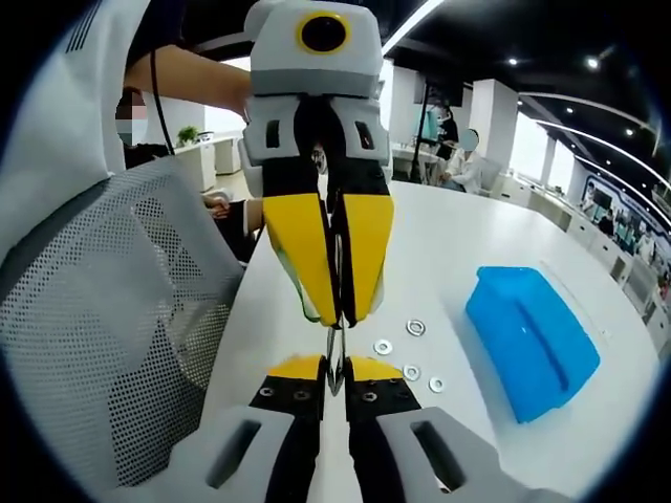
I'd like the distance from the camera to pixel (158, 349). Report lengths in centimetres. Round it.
Roughly 13 centimetres.
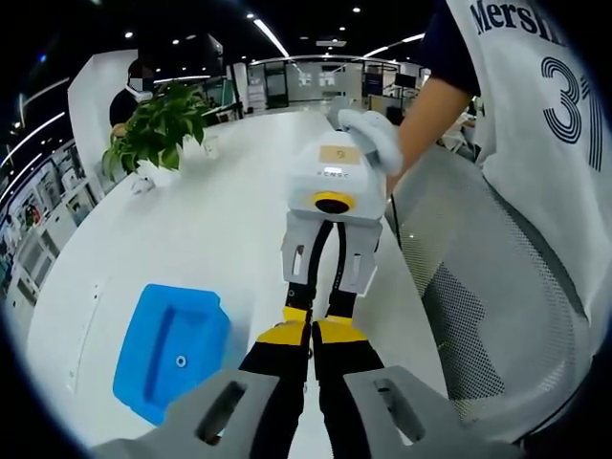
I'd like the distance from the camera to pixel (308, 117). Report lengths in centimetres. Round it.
Roughly 120 centimetres.
